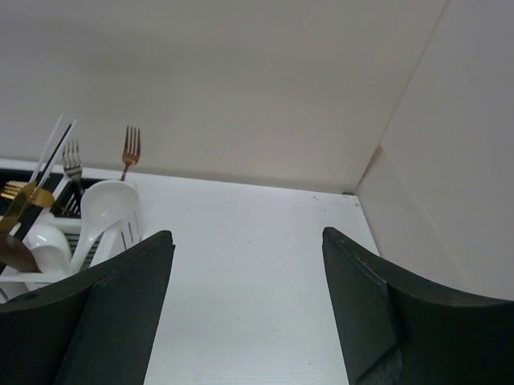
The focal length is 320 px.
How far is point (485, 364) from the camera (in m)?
0.047
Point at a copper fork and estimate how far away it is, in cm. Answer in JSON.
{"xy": [132, 136], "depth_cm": 47.6}
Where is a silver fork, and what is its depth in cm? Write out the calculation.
Pixel: (72, 164)
Edges: (68, 141), (78, 202)
Size in the image = sqrt((78 - 68)**2 + (202 - 141)**2) = 62 px
Physical size ~ 9.2 cm
Distance = focal length * physical size / size in the image = 320 * 9.2 / 62 = 47.5 cm
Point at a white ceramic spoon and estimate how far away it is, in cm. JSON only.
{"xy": [109, 200], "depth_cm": 39.1}
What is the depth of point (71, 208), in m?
0.466
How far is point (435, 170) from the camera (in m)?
0.507
